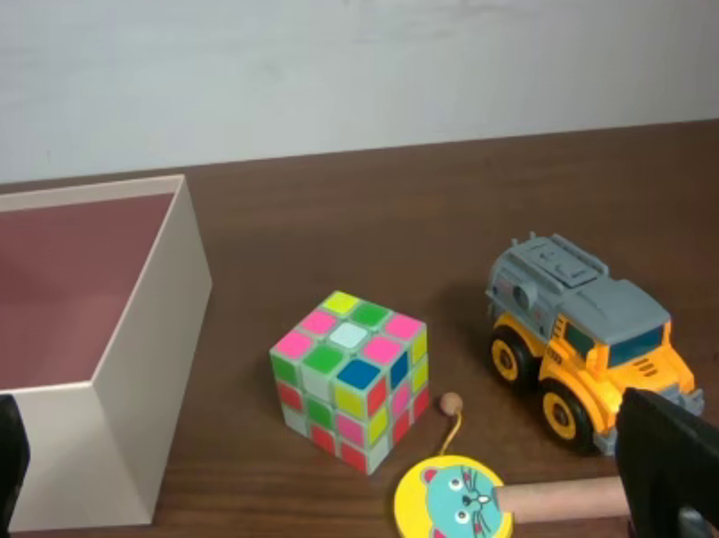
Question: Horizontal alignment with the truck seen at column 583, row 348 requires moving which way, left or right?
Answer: Confirmed: right.

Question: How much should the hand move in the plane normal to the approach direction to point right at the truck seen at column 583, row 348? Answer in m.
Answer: Aligning the claw with the truck seen at column 583, row 348 in the gripper's frame takes 0.125 m to the right and 0.093 m down.

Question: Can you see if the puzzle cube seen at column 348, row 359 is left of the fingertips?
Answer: no

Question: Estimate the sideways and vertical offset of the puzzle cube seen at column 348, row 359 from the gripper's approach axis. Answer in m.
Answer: You'd move 0.019 m to the right and 0.103 m down.

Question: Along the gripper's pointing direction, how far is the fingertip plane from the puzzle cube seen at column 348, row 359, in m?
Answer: 0.146 m or so.

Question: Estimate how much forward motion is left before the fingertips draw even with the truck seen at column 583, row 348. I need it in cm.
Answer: Looks like 14.2 cm.

